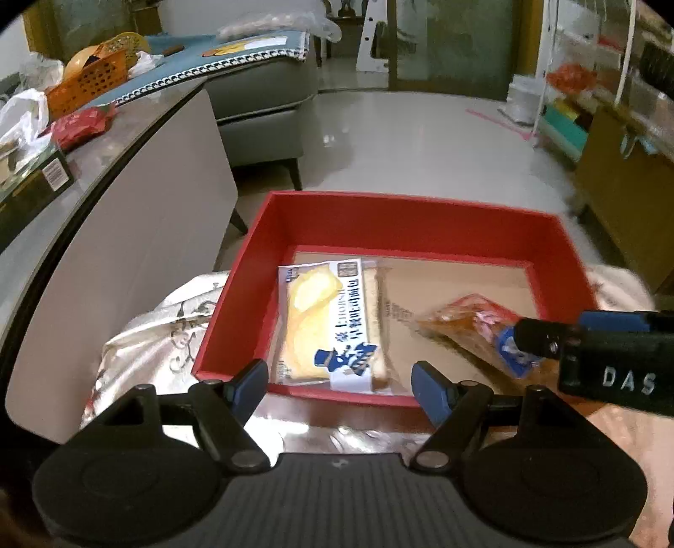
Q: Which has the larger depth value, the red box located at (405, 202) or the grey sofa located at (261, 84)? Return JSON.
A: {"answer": "grey sofa"}
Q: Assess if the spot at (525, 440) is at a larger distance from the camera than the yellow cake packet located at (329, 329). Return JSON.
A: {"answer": false}
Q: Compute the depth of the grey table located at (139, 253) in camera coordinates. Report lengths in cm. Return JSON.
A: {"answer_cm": 31.7}
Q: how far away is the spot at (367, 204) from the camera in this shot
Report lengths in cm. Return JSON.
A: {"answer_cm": 27.1}
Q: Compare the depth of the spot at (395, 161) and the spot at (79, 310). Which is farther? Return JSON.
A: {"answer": "spot at (395, 161)"}
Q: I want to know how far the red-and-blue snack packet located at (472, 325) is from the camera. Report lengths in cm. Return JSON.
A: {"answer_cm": 20.4}
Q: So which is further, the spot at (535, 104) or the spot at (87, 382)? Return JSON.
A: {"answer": "spot at (535, 104)"}
